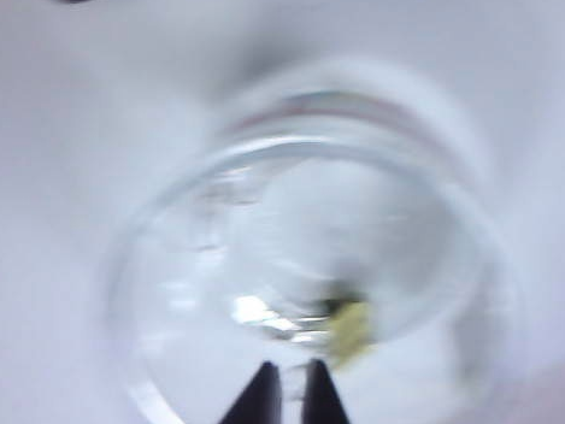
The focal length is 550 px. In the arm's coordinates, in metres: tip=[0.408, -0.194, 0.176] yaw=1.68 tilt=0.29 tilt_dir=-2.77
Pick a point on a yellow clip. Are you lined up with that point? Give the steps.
Yellow clip: pixel (351, 330)
Going straight down, the gripper lands at: (344, 209)
Offset right in the picture ≈ 0.004 m
Offset up in the picture ≈ -0.048 m
Picture right, in the arm's axes = (cos(yaw), sin(yaw)) = (cos(1.68), sin(1.68)) = (-0.109, 0.994)
Picture up, in the arm's axes = (-sin(yaw), cos(yaw)) = (-0.994, -0.109)
Move = offset right × picture right + offset up × picture up = 0.004 × (-0.109, 0.994) + (-0.048) × (-0.994, -0.109) = (0.047, 0.009) m
New position = tip + move = (0.408, -0.194) + (0.047, 0.009) = (0.455, -0.185) m
Distance to move = √(0.047² + 0.009²) = 0.048 m
Lined up (within 0.02 m)? 0.048 ≥ 0.02, so no
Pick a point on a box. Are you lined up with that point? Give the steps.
Box: pixel (184, 266)
Going straight down, the gripper lands at: (344, 209)
Offset right in the picture ≈ -0.056 m
Offset up in the picture ≈ -0.025 m
Picture right, in the arm's axes = (cos(yaw), sin(yaw)) = (cos(1.68), sin(1.68)) = (-0.109, 0.994)
Picture up, in the arm's axes = (-sin(yaw), cos(yaw)) = (-0.994, -0.109)
Move = offset right × picture right + offset up × picture up = -0.056 × (-0.109, 0.994) + (-0.025) × (-0.994, -0.109) = (0.031, -0.053) m
New position = tip + move = (0.408, -0.194) + (0.031, -0.053) = (0.439, -0.247) m
Distance to move = √(0.031² + (-0.053)²) = 0.061 m
Lined up (within 0.02 m)? 0.061 ≥ 0.02, so no
